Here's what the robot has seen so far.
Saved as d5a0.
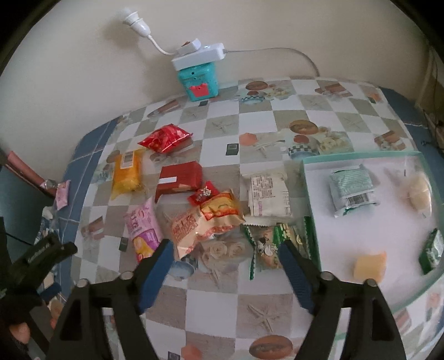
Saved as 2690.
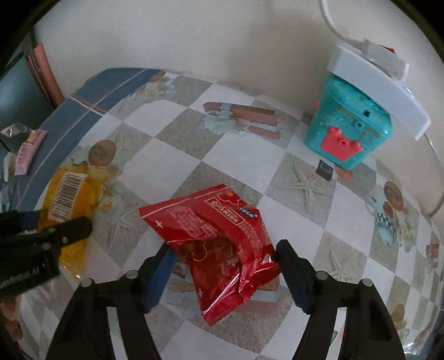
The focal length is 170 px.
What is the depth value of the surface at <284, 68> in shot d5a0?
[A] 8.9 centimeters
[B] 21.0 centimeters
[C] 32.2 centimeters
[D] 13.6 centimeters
[C]
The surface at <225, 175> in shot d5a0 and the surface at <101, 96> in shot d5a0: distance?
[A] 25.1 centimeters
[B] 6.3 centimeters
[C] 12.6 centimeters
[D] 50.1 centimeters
[D]
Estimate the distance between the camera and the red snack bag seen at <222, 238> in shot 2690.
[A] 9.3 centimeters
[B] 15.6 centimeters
[A]
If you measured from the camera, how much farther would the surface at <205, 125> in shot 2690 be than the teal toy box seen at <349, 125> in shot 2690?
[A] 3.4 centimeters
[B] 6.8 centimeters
[B]
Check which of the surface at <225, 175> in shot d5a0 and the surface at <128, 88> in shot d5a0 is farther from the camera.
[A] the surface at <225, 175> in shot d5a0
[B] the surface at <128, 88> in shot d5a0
[B]
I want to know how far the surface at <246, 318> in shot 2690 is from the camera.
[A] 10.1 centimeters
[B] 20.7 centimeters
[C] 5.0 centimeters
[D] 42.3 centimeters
[A]
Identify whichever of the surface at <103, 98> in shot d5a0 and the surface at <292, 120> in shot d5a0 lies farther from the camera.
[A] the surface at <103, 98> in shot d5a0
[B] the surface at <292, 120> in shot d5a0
[A]
